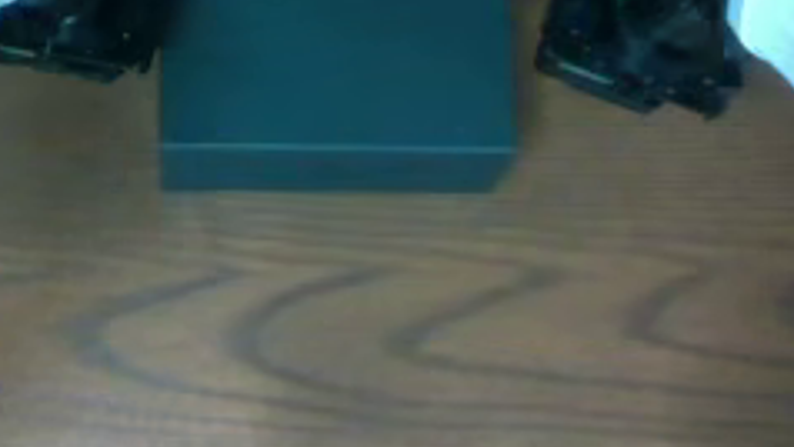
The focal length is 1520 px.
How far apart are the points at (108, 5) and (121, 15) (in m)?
0.020
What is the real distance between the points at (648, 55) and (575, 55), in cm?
4.5
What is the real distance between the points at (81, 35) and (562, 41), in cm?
25.3
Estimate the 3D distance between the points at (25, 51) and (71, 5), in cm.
6.9
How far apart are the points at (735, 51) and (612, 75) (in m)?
0.071
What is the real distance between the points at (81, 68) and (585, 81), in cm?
27.1
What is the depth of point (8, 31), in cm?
81.9
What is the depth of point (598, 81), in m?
0.812
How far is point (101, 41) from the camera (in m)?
0.805
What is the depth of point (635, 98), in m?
0.825
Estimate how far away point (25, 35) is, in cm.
81.6
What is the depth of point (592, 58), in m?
0.806
